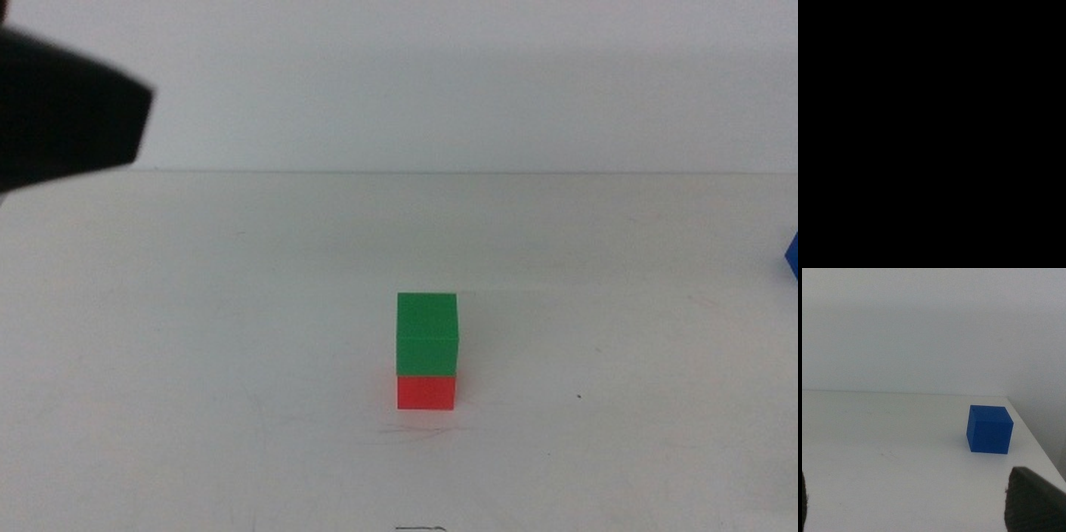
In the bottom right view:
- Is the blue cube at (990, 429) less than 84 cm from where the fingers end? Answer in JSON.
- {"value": true}
